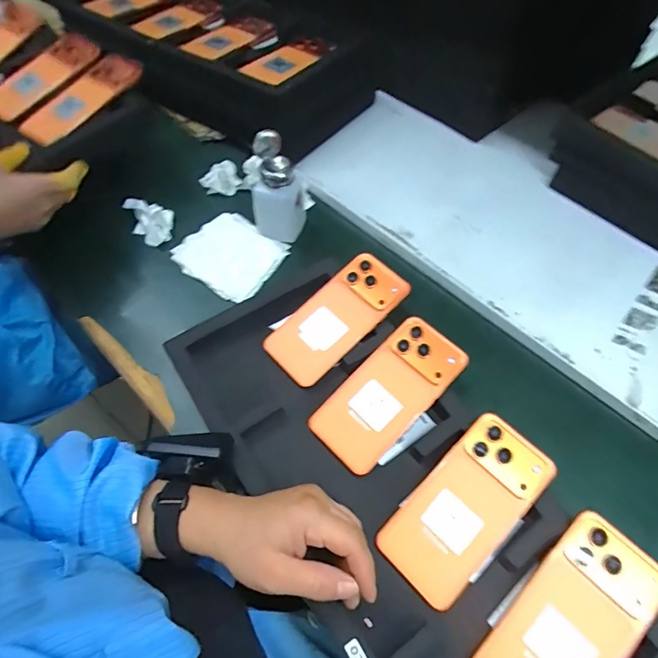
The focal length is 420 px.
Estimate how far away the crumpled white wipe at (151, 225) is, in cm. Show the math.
Opposite edges: (124, 201), (171, 239)
Real size parallel to the image plane ≈ 7.8 cm
Apparent size = √((171 - 124)² + (239 - 201)²) = 60 px
Distance = focal length × real size / apparent size = 420 × 7.8 / 60 = 54.6 cm
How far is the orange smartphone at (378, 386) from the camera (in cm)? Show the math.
Opposite edges: (443, 335), (333, 453)
Real size parallel to the image plane ≈ 16.2 cm
Apparent size = √((443 - 333)² + (453 - 335)²) = 161 px
Distance = focal length × real size / apparent size = 420 × 16.2 / 161 = 42.3 cm
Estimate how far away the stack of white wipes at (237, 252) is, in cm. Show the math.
Opposite edges: (186, 237), (261, 287)
Real size parallel to the image plane ≈ 11.6 cm
Apparent size = √((261 - 186)² + (287 - 237)²) = 90 px
Distance = focal length × real size / apparent size = 420 × 11.6 / 90 = 54.1 cm
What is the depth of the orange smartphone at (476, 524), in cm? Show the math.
Opposite edges: (527, 440), (405, 579)
Real size parallel to the image plane ≈ 16.3 cm
Apparent size = √((527 - 405)² + (579 - 440)²) = 185 px
Distance = focal length × real size / apparent size = 420 × 16.3 / 185 = 37.0 cm
